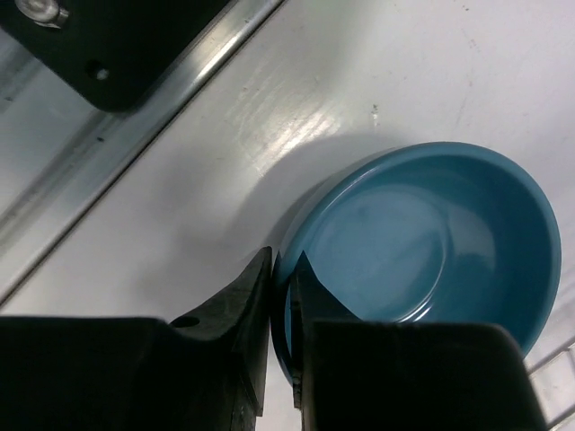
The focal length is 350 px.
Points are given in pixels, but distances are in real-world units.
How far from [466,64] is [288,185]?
3.77 inches

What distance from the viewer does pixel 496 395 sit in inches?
1.18

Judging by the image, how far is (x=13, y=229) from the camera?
0.428ft

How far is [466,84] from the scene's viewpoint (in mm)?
158

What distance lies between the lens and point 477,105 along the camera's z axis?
0.162 m

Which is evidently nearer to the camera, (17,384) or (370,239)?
(17,384)

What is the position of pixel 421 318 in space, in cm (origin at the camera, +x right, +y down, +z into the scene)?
(6.3, 5.2, 17.5)

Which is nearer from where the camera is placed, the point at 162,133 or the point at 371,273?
the point at 162,133

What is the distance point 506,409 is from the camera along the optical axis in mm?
29

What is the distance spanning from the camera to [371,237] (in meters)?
0.163

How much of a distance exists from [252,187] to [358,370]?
12.2cm

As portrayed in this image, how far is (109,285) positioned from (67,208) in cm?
3.5

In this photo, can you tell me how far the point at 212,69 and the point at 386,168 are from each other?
0.075 meters

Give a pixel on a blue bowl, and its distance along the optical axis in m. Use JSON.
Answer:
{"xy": [422, 242], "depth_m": 0.168}

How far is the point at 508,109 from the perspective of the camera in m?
0.166

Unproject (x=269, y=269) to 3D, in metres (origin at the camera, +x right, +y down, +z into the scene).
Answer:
(-0.009, 0.019, 0.120)

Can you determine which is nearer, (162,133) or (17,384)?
(17,384)

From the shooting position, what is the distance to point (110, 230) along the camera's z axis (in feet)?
0.458
